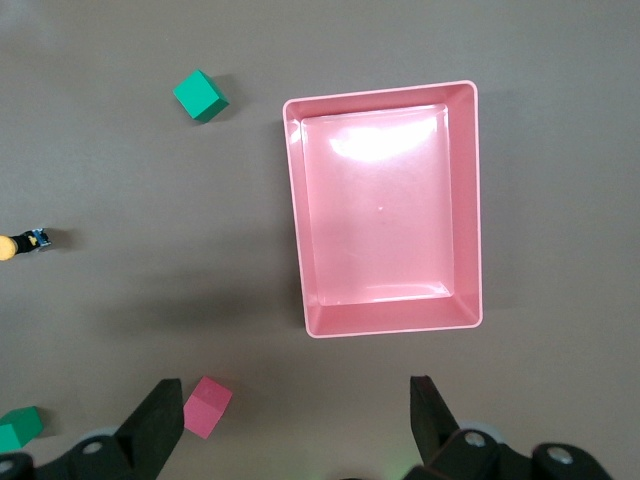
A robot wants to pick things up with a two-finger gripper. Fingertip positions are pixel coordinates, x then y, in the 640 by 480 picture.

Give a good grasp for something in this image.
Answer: [[185, 115], [221, 77]]

